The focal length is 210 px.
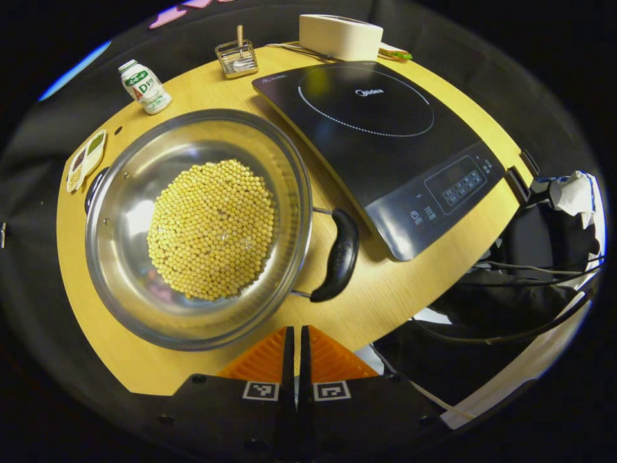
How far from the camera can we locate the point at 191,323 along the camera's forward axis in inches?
6.45

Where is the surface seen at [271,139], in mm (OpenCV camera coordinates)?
(-35, -103, 182)

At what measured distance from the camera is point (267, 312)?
0.470 ft

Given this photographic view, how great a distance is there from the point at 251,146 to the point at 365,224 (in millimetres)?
162

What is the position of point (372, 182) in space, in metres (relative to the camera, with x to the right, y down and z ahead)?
(0.061, -0.053, 0.184)

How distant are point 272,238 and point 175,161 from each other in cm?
17.3

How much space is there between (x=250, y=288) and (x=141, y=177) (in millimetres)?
215

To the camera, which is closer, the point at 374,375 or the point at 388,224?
the point at 374,375

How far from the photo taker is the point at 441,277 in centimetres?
21.5

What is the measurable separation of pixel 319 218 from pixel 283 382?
0.186 metres

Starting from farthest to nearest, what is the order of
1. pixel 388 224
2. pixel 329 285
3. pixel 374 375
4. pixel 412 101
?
pixel 412 101 → pixel 388 224 → pixel 329 285 → pixel 374 375

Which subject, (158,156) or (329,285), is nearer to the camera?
(329,285)

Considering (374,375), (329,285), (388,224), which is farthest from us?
(388,224)

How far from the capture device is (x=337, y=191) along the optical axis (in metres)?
0.231

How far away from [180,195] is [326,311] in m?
0.234

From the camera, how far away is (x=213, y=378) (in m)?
0.059

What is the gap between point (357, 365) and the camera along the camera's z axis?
8.1cm

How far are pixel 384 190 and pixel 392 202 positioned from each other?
15 mm

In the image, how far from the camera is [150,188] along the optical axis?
206 mm

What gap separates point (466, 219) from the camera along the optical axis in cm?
23.0

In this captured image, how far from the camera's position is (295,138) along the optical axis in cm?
24.7

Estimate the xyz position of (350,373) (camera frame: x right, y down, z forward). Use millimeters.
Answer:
(21, 76, 74)
